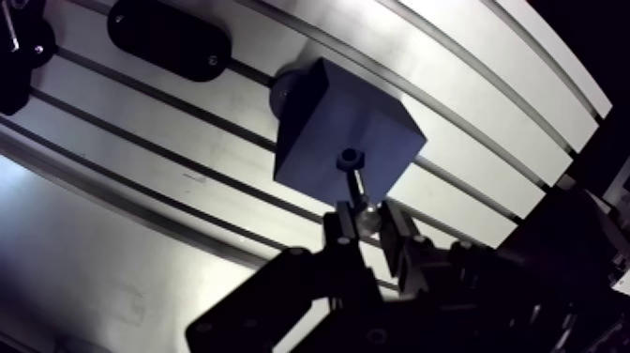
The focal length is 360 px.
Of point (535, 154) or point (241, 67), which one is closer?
point (241, 67)

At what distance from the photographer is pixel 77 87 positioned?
263 millimetres

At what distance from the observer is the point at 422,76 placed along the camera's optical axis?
0.871ft

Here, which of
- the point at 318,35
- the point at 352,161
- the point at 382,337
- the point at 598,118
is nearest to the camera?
the point at 382,337

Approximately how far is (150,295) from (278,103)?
28.5 centimetres

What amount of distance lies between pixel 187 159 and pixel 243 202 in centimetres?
6.5

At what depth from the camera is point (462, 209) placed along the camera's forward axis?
34.1 centimetres

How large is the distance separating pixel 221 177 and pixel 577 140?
14.36 inches

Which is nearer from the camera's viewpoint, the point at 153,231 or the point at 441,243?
the point at 153,231

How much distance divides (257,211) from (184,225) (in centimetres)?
8.0

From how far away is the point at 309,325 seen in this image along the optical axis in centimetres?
42.9

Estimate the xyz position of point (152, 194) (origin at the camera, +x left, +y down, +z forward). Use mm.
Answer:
(146, 14, 331)

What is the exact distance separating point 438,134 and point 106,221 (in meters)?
0.329

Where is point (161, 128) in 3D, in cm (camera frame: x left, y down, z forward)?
(11.9, -4.4, 28.8)

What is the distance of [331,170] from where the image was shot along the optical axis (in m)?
0.231

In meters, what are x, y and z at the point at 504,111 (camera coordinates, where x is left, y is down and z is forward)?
(-0.182, -0.062, 0.281)

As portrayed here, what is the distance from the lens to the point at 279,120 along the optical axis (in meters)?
0.277

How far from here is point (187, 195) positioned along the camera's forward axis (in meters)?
0.327

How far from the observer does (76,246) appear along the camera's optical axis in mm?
349

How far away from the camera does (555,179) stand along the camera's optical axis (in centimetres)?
32.2

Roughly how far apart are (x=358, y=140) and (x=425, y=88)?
9.6 cm

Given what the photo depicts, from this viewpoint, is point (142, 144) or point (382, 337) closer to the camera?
point (382, 337)

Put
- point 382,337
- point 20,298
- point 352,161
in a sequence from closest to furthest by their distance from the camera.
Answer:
point 382,337 → point 352,161 → point 20,298
